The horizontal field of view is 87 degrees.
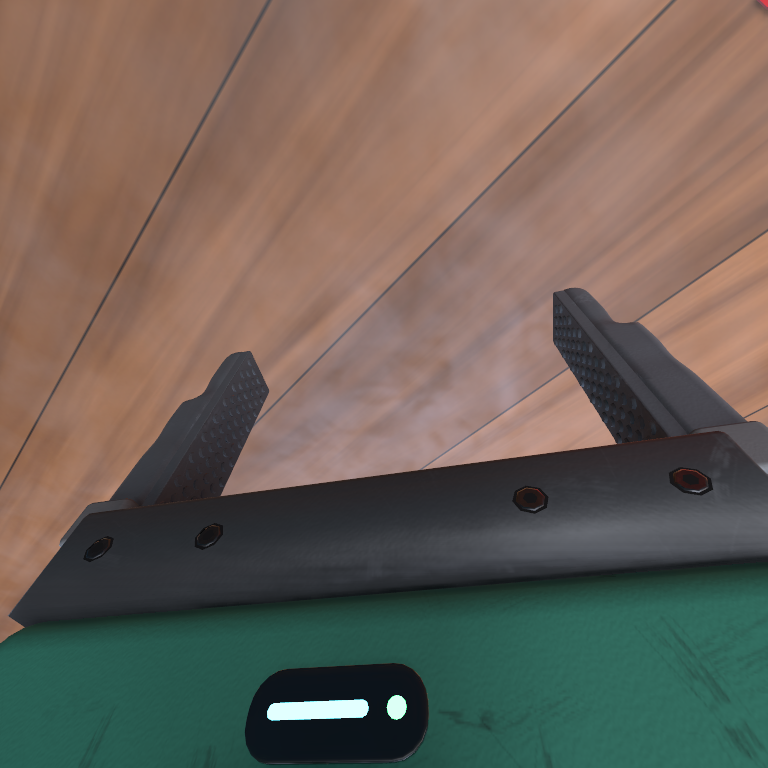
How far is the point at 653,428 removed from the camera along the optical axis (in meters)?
0.08

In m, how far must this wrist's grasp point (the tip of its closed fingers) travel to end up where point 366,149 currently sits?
0.09

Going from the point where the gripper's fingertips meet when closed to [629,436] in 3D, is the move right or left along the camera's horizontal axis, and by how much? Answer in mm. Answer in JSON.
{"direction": "right", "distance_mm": 52}

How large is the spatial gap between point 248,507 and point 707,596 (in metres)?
0.06

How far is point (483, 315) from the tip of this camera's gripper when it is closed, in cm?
8.9

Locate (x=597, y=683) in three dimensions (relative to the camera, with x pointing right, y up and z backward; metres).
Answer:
(0.020, -0.028, -0.038)

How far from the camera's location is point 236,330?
0.764 ft

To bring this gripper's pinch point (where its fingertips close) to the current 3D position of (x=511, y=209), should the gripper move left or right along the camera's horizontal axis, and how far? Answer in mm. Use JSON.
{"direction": "right", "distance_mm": 55}

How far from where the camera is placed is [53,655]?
0.176 ft

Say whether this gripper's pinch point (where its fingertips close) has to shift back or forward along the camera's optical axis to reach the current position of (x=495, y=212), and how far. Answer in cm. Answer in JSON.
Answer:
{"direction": "forward", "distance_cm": 4.0}

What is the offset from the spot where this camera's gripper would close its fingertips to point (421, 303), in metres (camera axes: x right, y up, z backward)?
(0.015, 0.029, -0.067)

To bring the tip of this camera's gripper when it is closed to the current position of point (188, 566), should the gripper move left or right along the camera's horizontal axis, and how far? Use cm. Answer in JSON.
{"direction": "left", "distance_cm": 3.5}

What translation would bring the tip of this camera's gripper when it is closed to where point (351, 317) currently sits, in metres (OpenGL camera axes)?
(-0.023, 0.023, -0.074)

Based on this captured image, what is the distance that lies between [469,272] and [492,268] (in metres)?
0.01

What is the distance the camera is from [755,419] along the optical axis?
25.5 cm

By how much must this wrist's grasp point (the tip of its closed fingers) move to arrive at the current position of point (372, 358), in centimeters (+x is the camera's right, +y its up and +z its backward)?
(-1.2, 0.1, -8.8)

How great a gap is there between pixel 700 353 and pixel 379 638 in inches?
10.30

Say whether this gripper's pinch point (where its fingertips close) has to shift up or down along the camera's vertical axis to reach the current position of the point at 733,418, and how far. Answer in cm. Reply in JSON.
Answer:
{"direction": "down", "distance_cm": 2.1}

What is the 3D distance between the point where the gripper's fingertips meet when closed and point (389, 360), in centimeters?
8.9

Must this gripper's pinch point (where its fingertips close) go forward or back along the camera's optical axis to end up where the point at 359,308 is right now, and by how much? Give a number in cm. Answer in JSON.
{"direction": "forward", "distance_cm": 7.0}
